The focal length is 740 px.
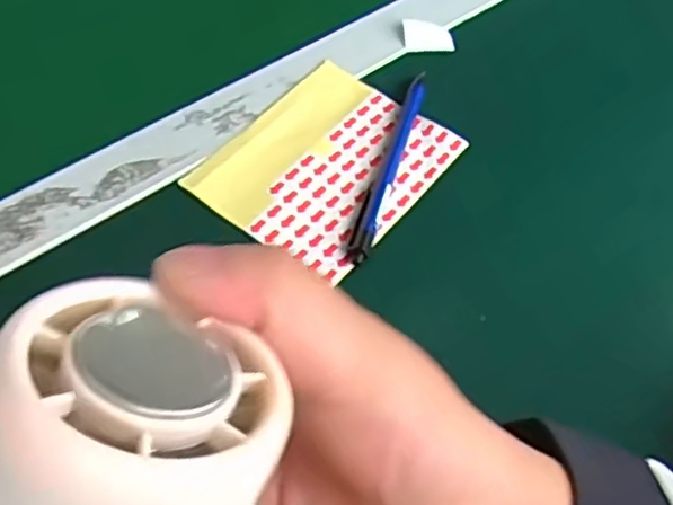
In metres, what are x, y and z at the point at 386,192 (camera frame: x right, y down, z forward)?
(0.025, -0.031, 0.377)

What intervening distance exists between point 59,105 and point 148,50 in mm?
113

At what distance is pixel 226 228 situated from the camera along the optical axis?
14.67 inches

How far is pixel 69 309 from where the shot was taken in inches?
5.88

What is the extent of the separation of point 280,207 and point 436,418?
0.210 metres

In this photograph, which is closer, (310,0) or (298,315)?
(298,315)

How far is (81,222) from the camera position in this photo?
14.69 inches

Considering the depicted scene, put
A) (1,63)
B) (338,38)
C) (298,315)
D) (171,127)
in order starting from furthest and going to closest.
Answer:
(1,63) > (338,38) > (171,127) > (298,315)

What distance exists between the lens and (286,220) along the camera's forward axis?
1.230 feet

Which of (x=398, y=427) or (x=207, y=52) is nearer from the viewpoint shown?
(x=398, y=427)

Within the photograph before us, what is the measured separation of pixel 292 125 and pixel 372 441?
10.32 inches

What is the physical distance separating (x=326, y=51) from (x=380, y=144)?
80mm

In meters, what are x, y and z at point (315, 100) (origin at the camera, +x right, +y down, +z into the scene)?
(-0.012, -0.085, 0.420)

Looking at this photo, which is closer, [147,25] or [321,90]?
[321,90]

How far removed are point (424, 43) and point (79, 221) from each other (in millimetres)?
225

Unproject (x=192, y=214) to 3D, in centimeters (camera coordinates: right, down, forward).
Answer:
(-7.2, -1.9, 37.7)

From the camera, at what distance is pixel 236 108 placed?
0.416 metres

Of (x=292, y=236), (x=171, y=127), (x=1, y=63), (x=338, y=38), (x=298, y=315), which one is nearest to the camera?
(x=298, y=315)

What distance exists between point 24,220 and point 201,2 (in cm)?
52.5

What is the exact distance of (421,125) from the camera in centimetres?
41.2

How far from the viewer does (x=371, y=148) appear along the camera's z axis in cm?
40.2

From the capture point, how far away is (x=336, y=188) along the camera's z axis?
1.269 feet

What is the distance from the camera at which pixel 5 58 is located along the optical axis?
783 mm
